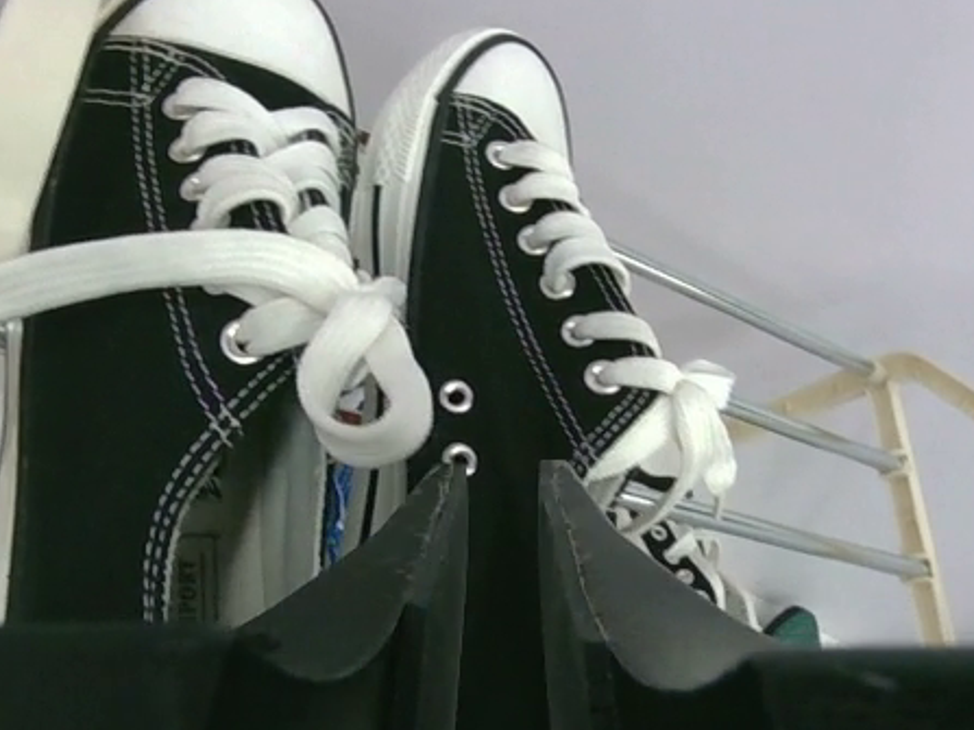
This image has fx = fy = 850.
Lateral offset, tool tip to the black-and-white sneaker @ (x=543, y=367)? right 11 mm
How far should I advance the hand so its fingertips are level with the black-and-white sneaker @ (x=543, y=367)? 63 mm
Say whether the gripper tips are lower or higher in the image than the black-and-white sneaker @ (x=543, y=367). lower
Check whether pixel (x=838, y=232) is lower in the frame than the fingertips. no
